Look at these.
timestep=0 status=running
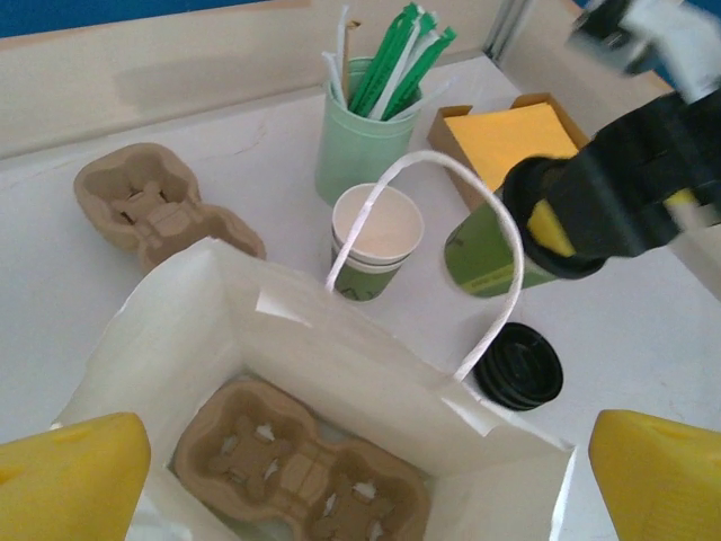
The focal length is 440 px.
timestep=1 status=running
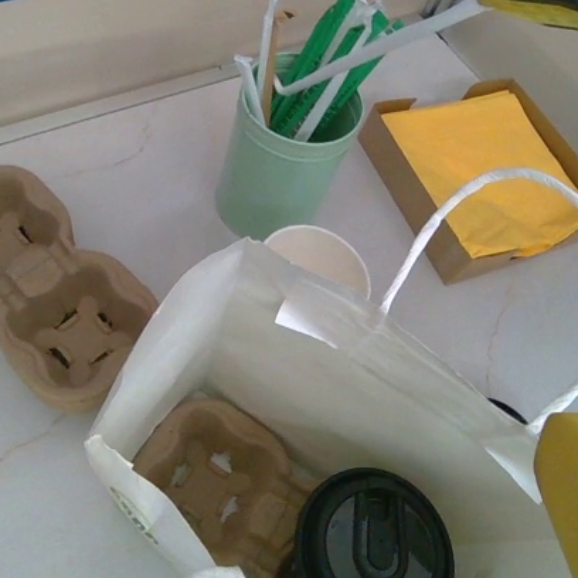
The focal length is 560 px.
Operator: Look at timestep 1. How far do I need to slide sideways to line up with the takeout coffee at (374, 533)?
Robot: Right: 0.068 meters.
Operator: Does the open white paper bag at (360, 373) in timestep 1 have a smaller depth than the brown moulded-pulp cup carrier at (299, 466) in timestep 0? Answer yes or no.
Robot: Yes.
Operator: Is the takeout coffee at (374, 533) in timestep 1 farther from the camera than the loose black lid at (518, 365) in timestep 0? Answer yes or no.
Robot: No.
